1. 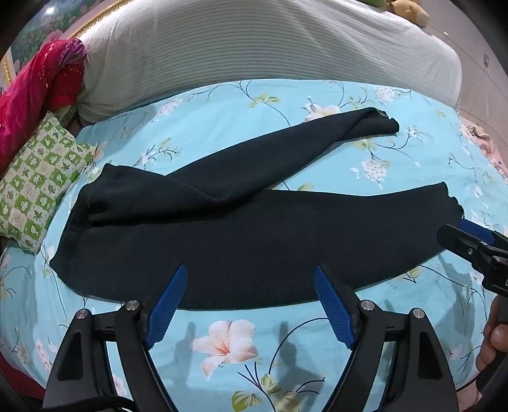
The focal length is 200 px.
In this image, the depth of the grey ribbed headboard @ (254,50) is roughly 14.9 inches.
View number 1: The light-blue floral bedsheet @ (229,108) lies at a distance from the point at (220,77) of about 5.6 inches.
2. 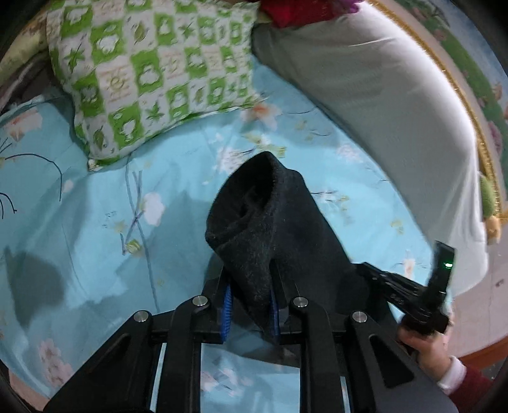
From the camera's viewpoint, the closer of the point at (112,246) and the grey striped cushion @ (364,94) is the point at (112,246).
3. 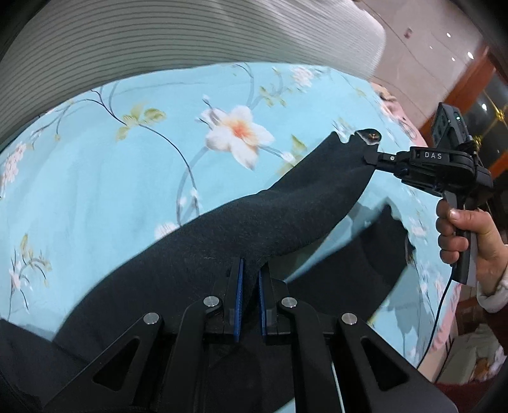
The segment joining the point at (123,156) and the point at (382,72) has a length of 72.6 inches.
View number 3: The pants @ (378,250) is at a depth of 10.4 inches.
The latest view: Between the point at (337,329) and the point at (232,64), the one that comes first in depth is the point at (337,329).
